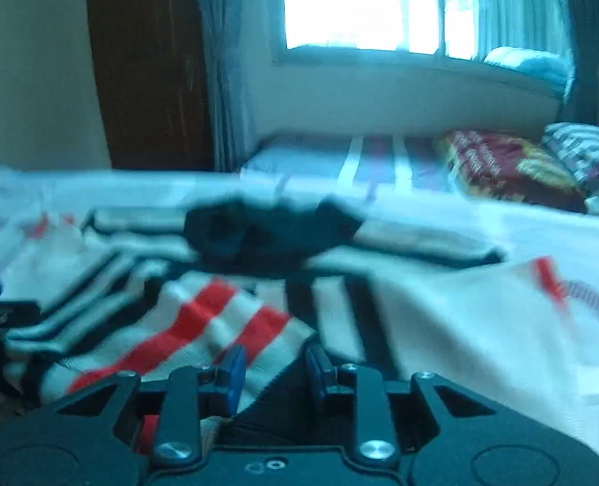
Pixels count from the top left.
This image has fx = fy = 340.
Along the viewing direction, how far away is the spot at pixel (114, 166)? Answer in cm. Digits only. 198.9
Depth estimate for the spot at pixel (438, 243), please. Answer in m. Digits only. 0.299
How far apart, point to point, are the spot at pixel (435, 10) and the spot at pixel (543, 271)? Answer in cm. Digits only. 178.5
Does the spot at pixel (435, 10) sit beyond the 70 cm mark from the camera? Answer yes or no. Yes
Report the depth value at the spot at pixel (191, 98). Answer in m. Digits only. 1.712
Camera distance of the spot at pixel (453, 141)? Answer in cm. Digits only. 131.9
